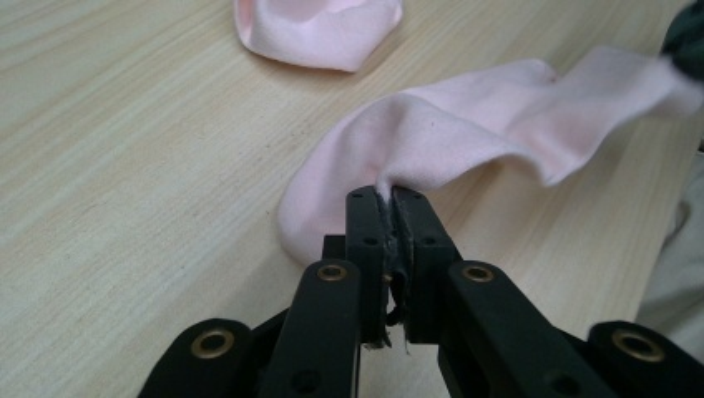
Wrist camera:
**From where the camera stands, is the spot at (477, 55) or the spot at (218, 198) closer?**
Going with the spot at (218, 198).

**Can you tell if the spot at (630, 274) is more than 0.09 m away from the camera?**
yes

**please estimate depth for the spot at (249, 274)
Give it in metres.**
I'd estimate 0.122 m.

